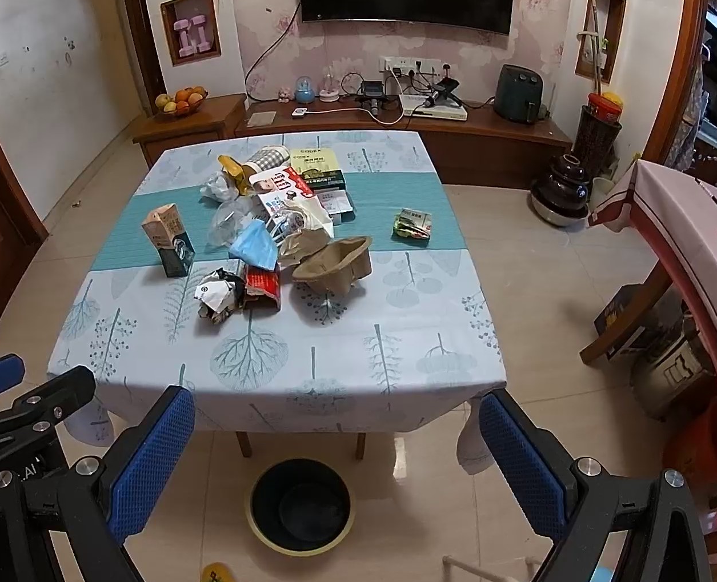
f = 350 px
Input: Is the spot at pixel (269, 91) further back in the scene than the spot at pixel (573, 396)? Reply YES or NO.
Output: YES
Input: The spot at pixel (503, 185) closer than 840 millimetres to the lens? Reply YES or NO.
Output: NO
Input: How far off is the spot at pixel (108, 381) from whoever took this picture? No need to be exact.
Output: about 365 millimetres
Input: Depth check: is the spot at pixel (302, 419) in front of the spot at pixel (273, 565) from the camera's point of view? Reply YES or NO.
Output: YES
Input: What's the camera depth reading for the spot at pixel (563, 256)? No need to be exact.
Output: about 1520 millimetres
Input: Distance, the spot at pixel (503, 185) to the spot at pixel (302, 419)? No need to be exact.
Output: about 1846 millimetres
